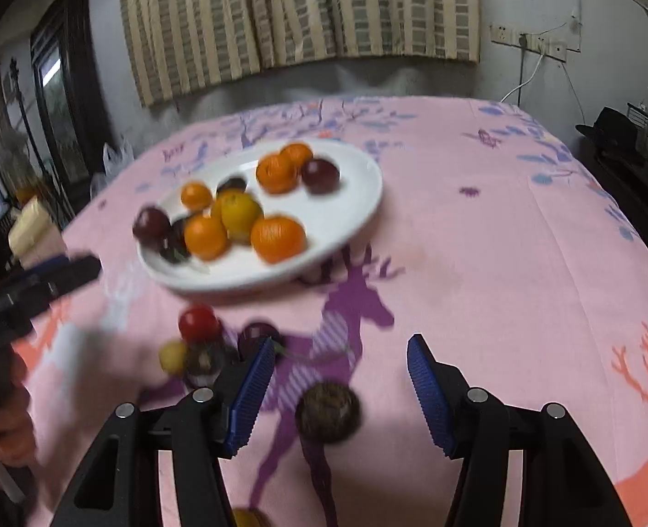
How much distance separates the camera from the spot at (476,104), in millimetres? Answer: 476 millimetres or so.
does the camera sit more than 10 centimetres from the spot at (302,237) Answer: Yes.
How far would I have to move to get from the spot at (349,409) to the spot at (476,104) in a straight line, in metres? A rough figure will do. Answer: Looks like 0.63 metres.
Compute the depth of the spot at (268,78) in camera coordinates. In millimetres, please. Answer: About 945 millimetres from the camera.
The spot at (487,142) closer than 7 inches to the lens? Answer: No.
